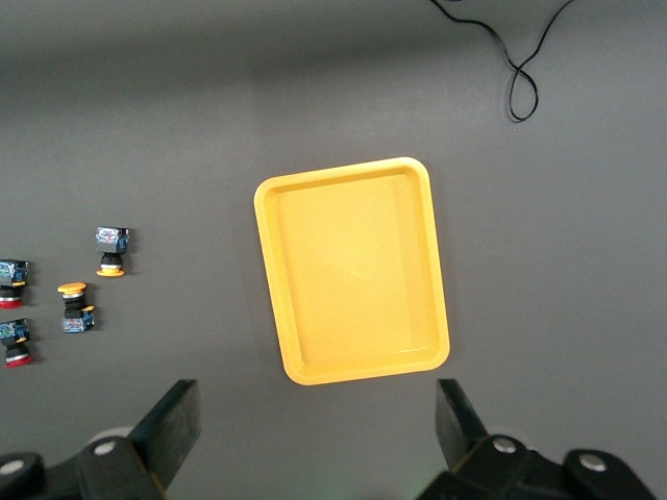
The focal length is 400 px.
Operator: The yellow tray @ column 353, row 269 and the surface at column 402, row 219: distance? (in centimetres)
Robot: 11.1cm
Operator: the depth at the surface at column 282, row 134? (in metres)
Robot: 0.631m
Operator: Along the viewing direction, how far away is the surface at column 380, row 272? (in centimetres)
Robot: 65.0cm
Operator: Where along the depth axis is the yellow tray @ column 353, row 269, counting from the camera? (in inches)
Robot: 25.6in
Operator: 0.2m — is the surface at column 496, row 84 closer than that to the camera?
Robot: No
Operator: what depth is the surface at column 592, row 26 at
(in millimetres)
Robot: 586mm
